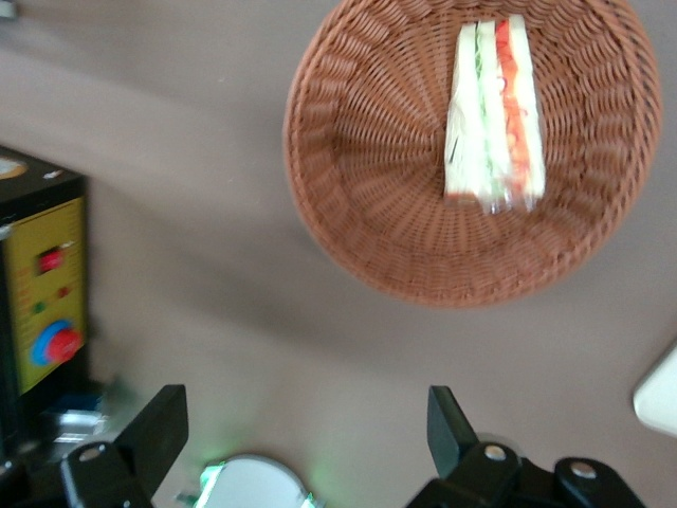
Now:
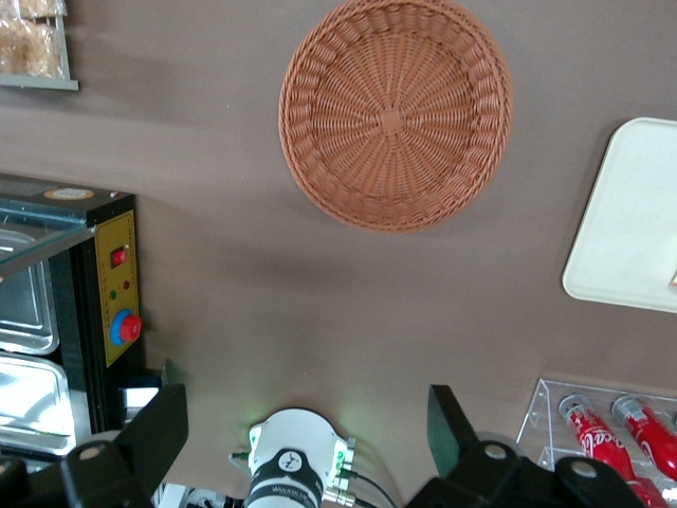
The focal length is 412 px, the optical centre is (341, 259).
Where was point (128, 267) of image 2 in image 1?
[67, 269]
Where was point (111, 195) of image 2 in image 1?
[48, 176]
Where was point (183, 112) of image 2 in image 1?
[158, 78]
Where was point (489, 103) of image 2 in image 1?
[610, 151]
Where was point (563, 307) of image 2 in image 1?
[624, 427]
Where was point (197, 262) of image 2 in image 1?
[160, 276]
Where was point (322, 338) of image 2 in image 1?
[304, 392]
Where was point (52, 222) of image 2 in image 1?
out of view
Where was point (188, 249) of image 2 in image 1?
[151, 257]
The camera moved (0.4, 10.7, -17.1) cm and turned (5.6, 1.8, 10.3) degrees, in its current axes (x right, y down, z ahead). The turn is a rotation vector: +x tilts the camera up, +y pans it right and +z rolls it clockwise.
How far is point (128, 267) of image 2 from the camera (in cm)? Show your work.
Match in image 1: (67, 269)
Lens distortion: small
Without the rotation = (67, 269) rotated by (-5.6, -1.8, -10.3) degrees = (54, 362)
Parallax in y = 362 − 267 = 95 px
Pixels from centre = 362 − 259 = 103 px
Depth = (focal length × move down − pixels from centre × move ahead) ÷ parallax = (412 × 10.7 − 103 × (-17.1)) ÷ 95 = (4408.4 − (-1761.3)) ÷ 95 = 6169.7 ÷ 95 = 64.9 cm
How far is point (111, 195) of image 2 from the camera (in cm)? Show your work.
Match in image 1: (48, 176)
Lens distortion: small
Without the rotation = (48, 176) rotated by (-5.6, -1.8, -10.3) degrees = (24, 271)
Parallax in x = 24 − 111 = -87 px
Pixels from centre = 24 − 341 = -317 px
Depth = (focal length × move right − pixels from centre × move ahead) ÷ parallax = (412 × 0.4 − (-317) × (-17.1)) ÷ (-87) = (164.8 − 5420.7) ÷ (-87) = -5255.9 ÷ (-87) = 60.4 cm
